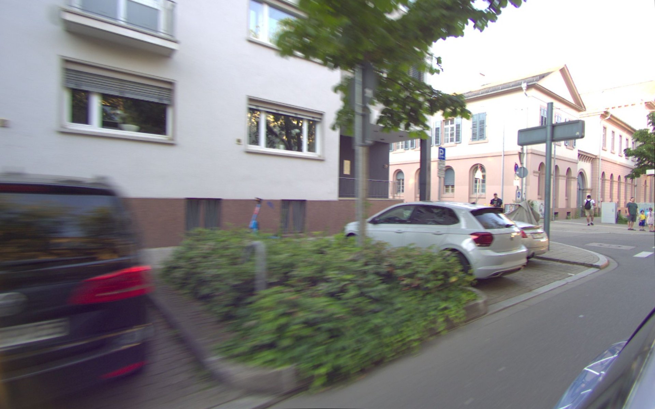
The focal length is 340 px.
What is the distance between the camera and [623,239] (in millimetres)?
12737

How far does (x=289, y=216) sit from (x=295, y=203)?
45cm

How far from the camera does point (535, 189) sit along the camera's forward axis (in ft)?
72.3

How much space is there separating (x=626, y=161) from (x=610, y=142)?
236 inches

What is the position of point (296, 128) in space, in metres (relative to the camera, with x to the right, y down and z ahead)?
(-1.03, -2.69, 13.05)

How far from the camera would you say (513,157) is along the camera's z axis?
74.4ft

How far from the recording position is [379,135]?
15379 millimetres

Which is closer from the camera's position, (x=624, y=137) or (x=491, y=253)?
(x=491, y=253)

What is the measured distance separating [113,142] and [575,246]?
13123 mm

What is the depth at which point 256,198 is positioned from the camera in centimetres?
932

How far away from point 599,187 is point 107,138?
38.0 m

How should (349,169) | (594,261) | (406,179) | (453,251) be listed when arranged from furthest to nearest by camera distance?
(406,179), (349,169), (594,261), (453,251)

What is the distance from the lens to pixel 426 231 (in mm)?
6285

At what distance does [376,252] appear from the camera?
719cm

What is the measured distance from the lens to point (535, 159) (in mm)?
21991

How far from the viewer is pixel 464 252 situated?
227 inches

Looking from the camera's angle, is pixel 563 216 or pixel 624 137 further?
pixel 624 137

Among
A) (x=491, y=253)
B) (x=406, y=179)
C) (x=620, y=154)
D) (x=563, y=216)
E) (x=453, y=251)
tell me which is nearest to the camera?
(x=491, y=253)

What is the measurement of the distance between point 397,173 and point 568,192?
43.8ft

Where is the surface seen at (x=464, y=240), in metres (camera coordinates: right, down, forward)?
(2.38, 0.64, 5.70)

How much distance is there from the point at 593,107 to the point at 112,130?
3806cm

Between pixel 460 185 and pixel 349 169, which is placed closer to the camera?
pixel 349 169

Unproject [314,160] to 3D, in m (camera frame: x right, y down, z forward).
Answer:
(-0.28, -1.25, 11.02)
